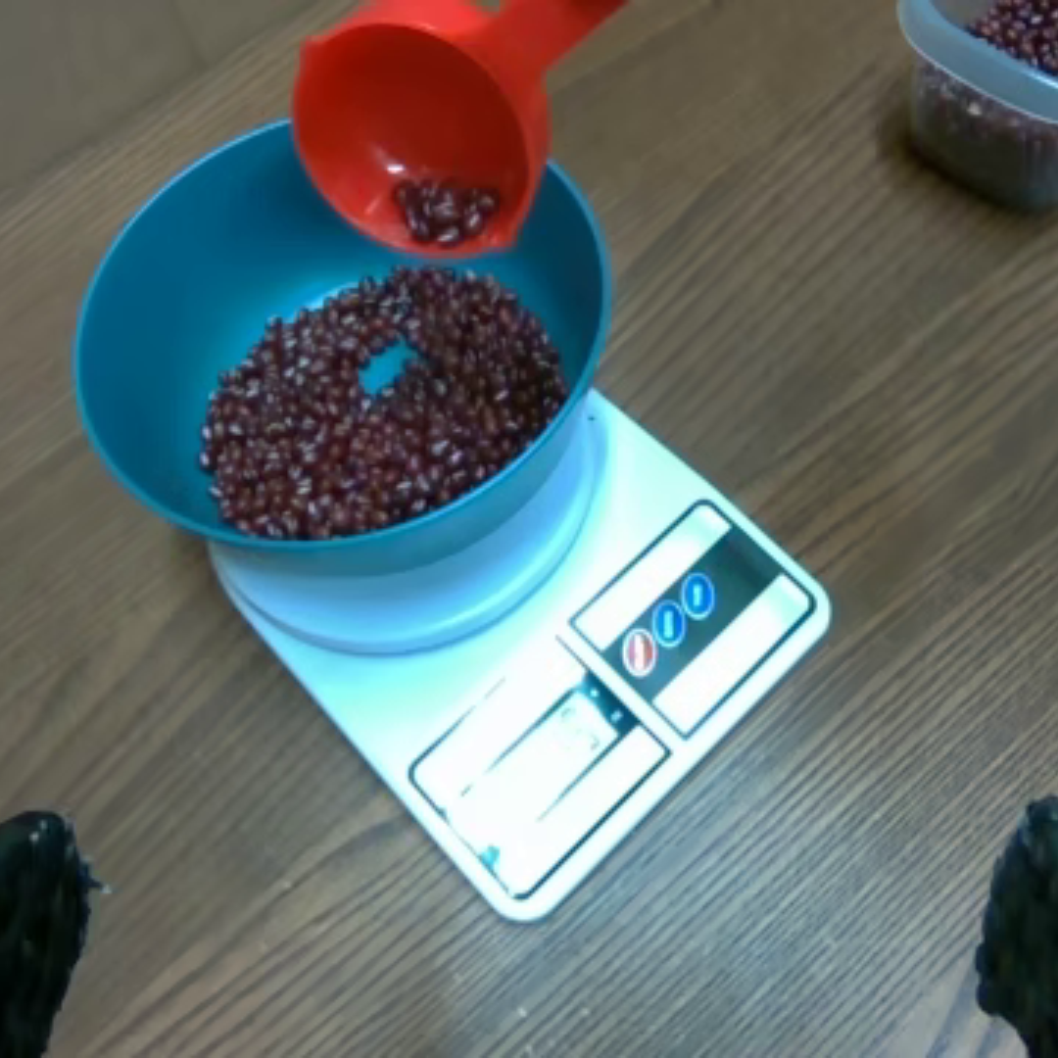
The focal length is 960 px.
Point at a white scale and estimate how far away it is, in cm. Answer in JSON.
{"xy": [536, 671], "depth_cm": 32.0}
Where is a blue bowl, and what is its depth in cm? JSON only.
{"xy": [236, 248], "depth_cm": 34.5}
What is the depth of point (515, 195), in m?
0.240
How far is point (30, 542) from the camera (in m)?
0.387
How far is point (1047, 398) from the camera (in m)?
0.373
